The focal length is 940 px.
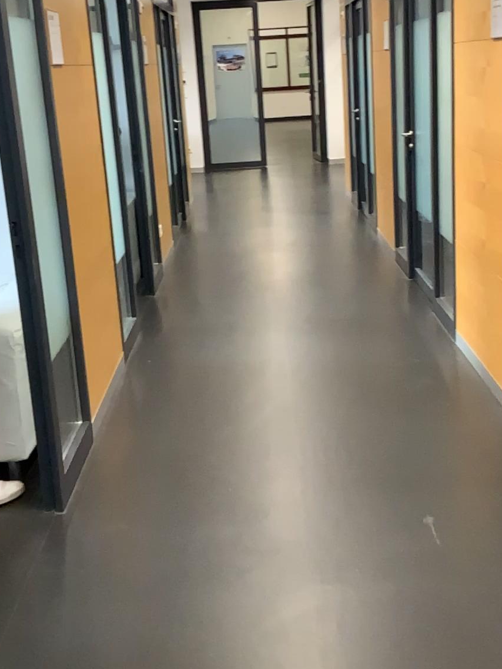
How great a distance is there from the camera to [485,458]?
3.66 meters

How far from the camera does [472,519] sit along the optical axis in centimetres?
318

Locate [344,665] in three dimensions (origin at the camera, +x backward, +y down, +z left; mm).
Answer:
(-2484, 858, -245)

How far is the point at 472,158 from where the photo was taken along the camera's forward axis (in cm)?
436

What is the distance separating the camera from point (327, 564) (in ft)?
9.73

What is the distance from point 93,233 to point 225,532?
1.63 metres

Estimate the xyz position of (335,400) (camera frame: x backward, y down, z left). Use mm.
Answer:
(-4333, 303, -392)

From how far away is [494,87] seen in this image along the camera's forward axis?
12.8 feet

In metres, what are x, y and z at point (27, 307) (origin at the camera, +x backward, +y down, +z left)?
(-3.27, -0.09, 0.77)

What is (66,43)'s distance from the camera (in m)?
3.59

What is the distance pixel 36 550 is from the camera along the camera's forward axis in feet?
10.5

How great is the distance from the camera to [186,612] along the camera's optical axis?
9.07ft

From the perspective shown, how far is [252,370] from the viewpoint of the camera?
190 inches
